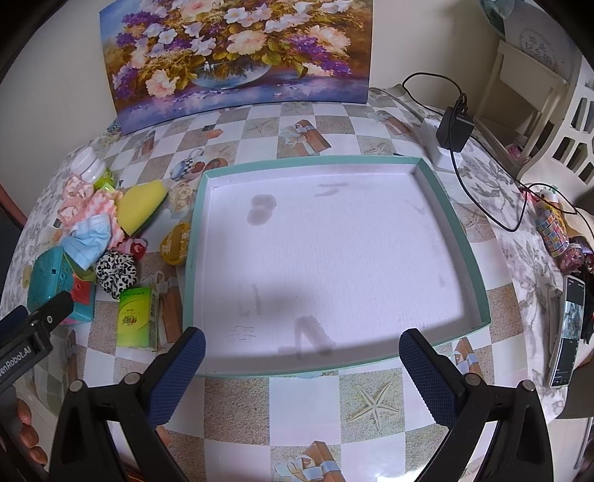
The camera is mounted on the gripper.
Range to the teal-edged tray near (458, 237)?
It's 22.4 centimetres away.
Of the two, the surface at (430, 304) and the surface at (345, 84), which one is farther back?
The farther one is the surface at (345, 84).
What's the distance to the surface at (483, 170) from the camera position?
Looks like 32.4 centimetres.
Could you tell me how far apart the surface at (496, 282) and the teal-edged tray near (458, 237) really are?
Roughly 8.6 centimetres.
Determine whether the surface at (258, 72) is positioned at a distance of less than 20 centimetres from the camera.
Nope
